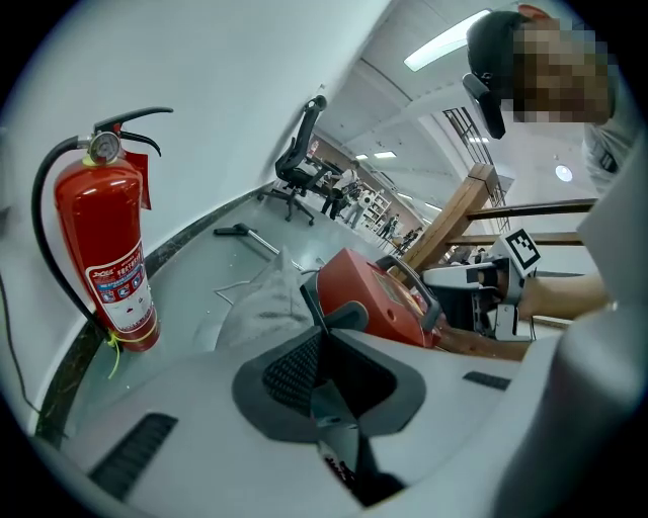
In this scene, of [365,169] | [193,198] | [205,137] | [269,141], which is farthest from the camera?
[365,169]

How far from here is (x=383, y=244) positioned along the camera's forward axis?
197.61 inches

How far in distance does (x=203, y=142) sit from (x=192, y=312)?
0.52 meters

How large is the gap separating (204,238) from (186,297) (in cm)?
33.7

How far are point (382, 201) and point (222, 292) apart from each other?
224.08 inches

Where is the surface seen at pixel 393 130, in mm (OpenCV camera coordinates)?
(1679, -3000, 2873)

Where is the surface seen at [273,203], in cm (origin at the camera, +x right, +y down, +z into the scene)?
(-53.6, -55.6, 157.6)

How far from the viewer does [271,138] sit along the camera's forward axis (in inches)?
36.12

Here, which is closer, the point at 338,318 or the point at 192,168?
the point at 338,318

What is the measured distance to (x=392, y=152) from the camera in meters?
3.53

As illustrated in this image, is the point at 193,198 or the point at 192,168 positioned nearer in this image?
the point at 192,168

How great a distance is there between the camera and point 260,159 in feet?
3.25

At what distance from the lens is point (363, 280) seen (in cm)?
16.6

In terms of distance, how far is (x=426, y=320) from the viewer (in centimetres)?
16.3

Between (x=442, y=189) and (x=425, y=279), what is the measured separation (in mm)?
5239

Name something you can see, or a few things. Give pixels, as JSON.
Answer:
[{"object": "red fire extinguisher", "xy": [106, 248]}, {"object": "white wall", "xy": [233, 91]}]

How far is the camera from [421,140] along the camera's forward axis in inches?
100.17

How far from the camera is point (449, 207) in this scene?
0.81 meters
